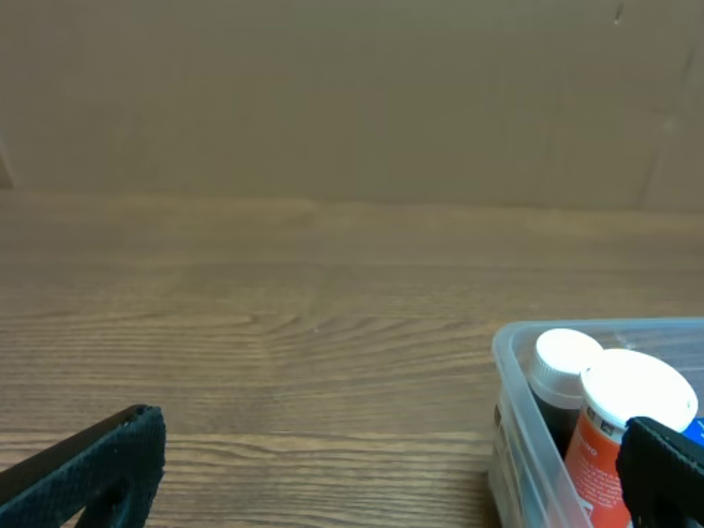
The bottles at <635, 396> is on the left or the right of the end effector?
Right.
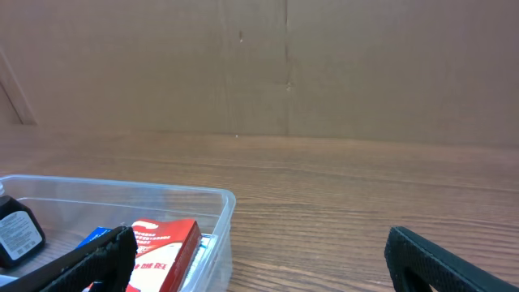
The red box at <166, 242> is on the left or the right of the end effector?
Left.
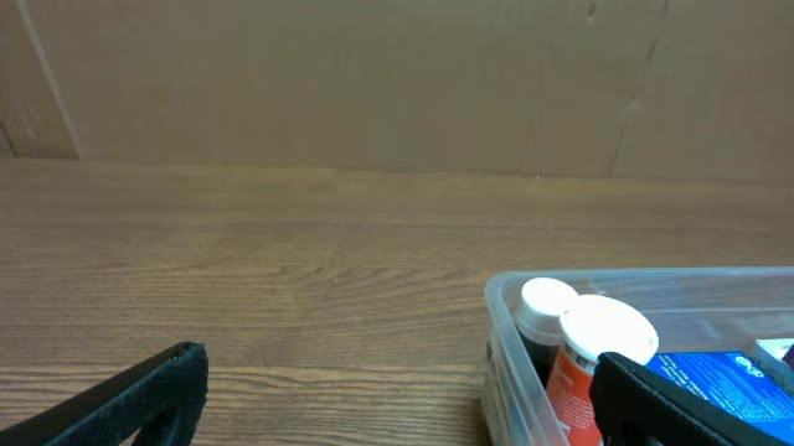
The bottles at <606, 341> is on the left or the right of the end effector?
Right.
